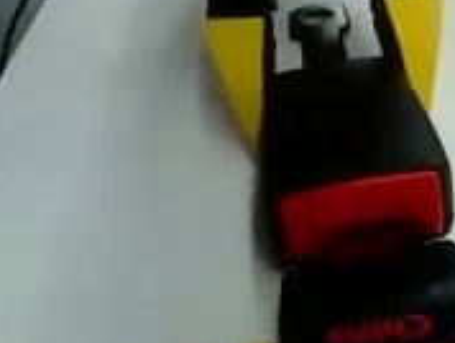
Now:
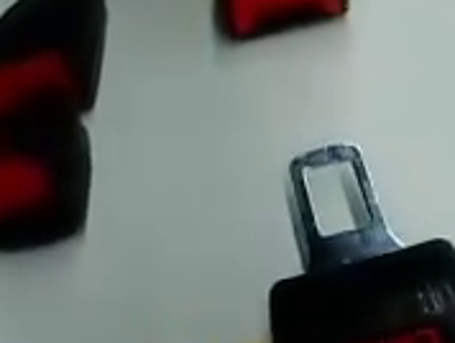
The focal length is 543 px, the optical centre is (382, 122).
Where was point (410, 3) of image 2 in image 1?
out of view
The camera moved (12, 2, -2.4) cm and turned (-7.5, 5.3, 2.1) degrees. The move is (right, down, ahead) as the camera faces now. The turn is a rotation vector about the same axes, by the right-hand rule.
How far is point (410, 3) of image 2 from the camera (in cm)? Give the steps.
Match in image 1: out of view, so can't triangulate
Estimated depth ≈ 22.0 cm
